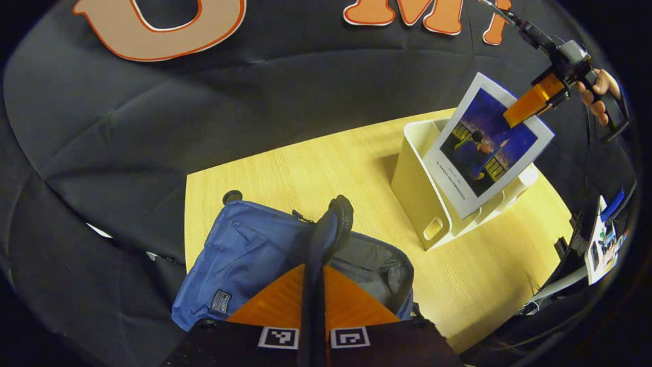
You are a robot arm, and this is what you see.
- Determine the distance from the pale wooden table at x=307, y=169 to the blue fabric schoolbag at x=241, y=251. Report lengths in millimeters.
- 327 millimeters
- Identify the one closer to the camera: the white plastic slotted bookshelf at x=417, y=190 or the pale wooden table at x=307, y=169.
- The white plastic slotted bookshelf
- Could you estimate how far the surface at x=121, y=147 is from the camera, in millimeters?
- 365 millimeters
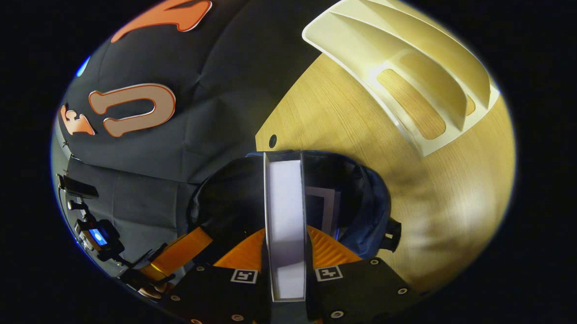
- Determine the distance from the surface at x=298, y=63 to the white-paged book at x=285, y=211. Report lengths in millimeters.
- 514 millimeters
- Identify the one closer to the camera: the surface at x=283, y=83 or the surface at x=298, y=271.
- The surface at x=298, y=271
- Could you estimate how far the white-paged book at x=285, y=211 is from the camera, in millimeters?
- 118 millimeters
